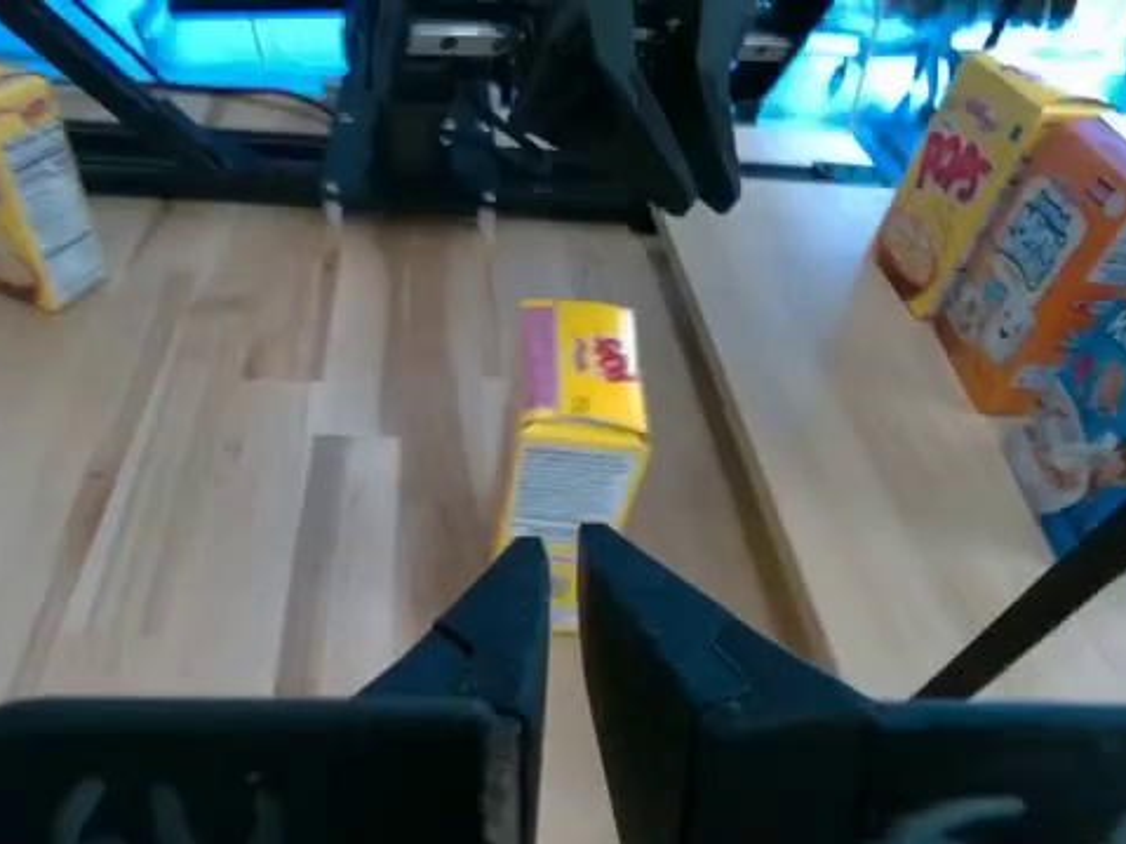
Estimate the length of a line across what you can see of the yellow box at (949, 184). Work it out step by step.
Physical span ≈ 12.3 cm
Edge pixels: (880, 265), (1038, 81)
Span in pixels = √((1038 - 880)² + (265 - 81)²) = 243 px
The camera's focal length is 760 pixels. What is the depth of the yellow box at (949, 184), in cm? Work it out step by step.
Distance = focal length · physical span / span in pixels = 760 · 12.3 / 243 = 38.5 cm
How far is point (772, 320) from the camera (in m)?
0.42
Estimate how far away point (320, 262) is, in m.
0.50
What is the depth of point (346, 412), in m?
0.40
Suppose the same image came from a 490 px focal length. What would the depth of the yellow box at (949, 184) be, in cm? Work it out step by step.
Distance = focal length · physical span / span in pixels = 490 · 12.3 / 243 = 24.8 cm
